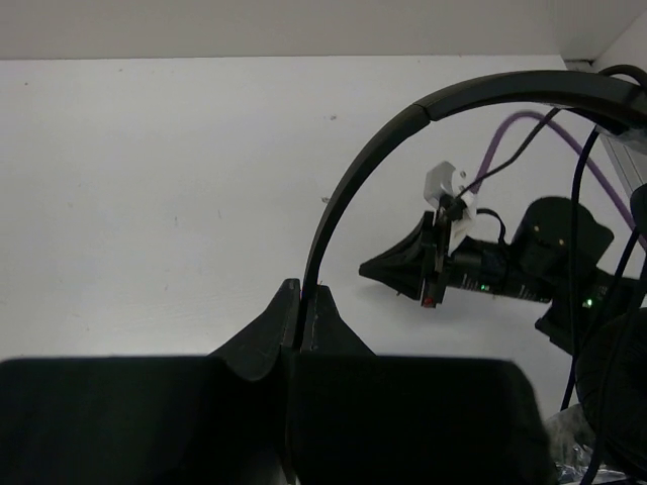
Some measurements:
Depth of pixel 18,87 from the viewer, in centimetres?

63.5 cm

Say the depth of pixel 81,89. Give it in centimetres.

64.9 cm

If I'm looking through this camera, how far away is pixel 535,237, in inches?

13.4 in

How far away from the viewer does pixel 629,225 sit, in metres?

0.699 m

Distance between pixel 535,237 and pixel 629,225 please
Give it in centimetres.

51.0 cm

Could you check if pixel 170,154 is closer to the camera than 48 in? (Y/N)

Y

